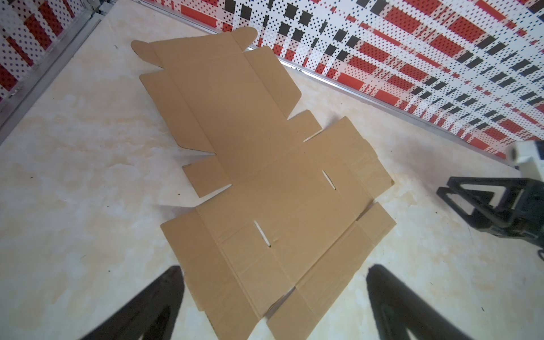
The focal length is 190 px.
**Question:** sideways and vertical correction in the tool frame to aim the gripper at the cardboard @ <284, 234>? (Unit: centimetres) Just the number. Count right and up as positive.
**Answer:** 1.5, -11.6

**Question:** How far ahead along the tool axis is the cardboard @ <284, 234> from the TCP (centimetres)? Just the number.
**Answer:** 14.5

